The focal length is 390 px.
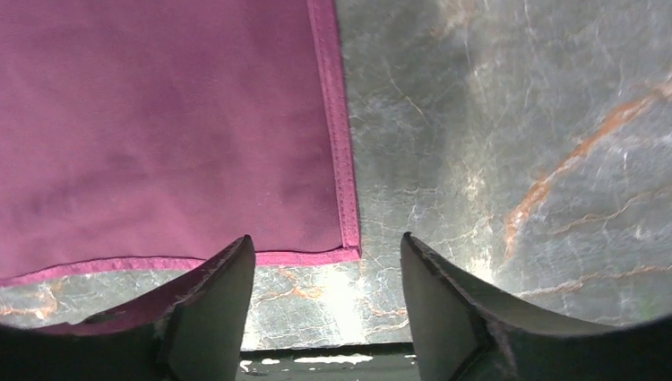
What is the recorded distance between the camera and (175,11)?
14.0 centimetres

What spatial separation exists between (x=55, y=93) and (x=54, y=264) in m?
0.105

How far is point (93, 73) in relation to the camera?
0.510 ft

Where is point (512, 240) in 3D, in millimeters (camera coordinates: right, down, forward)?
(77, 22, 167)

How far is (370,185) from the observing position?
164 millimetres

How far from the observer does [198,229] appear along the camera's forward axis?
187mm

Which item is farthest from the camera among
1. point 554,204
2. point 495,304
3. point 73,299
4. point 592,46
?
point 73,299

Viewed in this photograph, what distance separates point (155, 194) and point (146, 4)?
82 millimetres

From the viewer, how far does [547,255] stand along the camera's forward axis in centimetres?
16.9

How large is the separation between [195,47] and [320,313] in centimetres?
14.0

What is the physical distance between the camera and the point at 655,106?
135 mm

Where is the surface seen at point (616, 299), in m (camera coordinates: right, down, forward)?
(0.128, 0.050, 0.175)

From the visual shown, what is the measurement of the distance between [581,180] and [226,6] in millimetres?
148

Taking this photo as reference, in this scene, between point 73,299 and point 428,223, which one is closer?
point 428,223

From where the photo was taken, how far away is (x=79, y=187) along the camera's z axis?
0.184m

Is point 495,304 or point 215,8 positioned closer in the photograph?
point 495,304

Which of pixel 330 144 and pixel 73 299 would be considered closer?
pixel 330 144

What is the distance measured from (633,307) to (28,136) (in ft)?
0.945

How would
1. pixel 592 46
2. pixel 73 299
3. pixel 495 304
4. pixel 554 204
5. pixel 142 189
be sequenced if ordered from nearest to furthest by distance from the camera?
pixel 495 304
pixel 592 46
pixel 554 204
pixel 142 189
pixel 73 299

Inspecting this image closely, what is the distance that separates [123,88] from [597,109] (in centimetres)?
18.0

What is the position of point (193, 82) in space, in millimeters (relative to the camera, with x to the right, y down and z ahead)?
(-56, -42, 152)

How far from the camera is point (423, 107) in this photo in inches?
5.72

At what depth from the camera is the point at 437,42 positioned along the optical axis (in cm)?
13.4
